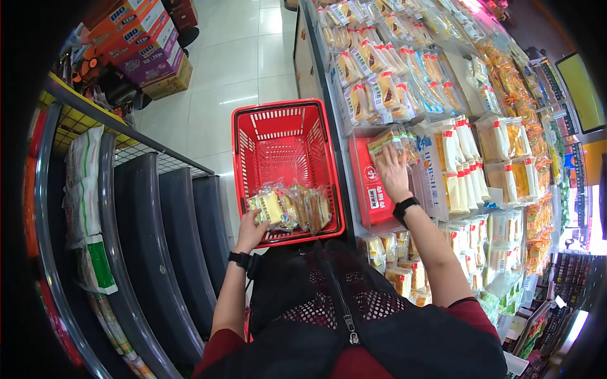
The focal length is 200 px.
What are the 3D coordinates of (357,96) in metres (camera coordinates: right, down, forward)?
(0.111, -0.296, 0.509)

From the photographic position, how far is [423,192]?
0.543 metres

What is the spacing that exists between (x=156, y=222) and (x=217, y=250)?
0.626m

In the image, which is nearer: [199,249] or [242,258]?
[242,258]

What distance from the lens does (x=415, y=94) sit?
0.473 m

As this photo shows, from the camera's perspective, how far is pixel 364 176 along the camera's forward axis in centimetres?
58.7

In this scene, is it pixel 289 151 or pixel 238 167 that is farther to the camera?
pixel 289 151

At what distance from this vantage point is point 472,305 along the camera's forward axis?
18.3 centimetres

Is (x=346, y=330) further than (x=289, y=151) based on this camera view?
No

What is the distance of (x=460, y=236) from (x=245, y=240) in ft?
1.910

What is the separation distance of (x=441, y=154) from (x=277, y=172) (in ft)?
2.201

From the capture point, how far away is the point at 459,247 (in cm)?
43.4

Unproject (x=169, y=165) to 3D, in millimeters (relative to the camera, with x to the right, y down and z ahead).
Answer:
(-723, -154, 723)

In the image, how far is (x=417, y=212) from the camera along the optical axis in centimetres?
40.1

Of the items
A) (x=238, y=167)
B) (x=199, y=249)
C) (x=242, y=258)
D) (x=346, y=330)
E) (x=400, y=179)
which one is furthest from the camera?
(x=199, y=249)

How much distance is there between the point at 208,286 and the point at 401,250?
904 millimetres

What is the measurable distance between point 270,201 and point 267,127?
1.111ft

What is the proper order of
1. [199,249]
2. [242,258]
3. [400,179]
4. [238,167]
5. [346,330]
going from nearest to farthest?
[346,330], [242,258], [400,179], [238,167], [199,249]

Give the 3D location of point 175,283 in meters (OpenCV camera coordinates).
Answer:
(-0.527, 0.315, 0.514)

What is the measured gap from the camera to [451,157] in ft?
1.400

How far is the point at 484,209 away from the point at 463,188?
158mm

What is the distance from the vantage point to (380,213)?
59.5cm

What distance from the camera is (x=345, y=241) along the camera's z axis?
619 millimetres
